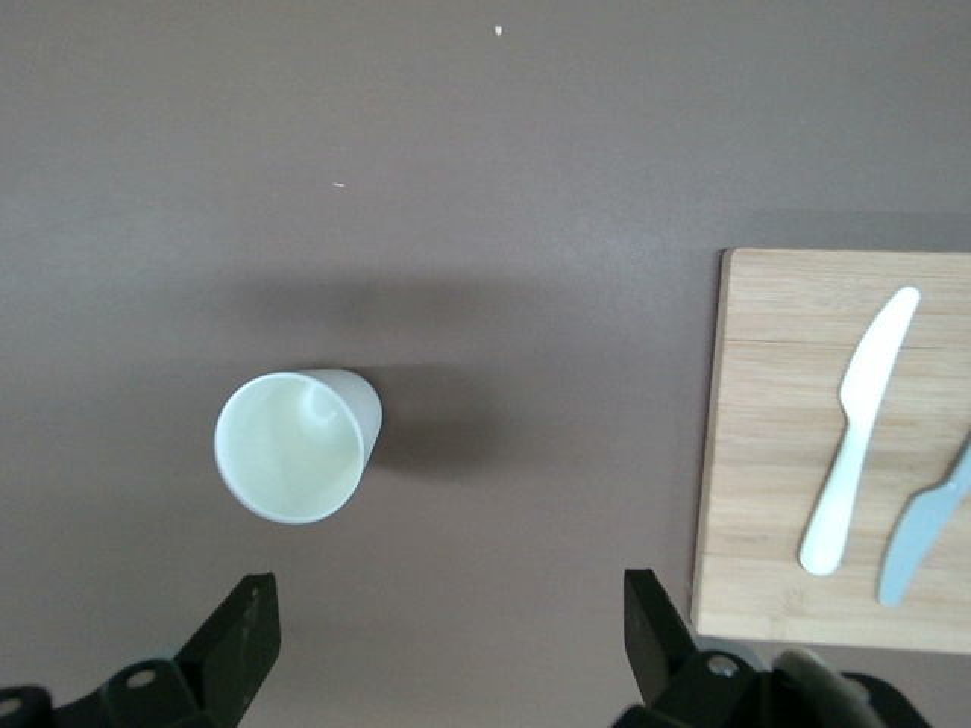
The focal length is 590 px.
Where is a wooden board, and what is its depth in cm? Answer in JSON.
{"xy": [797, 310], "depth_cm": 32.7}
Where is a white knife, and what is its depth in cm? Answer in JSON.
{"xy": [871, 364], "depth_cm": 32.7}
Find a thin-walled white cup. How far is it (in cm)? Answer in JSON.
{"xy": [295, 431], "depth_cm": 34.8}
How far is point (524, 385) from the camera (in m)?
0.36
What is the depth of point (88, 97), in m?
0.35
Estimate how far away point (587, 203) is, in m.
0.34
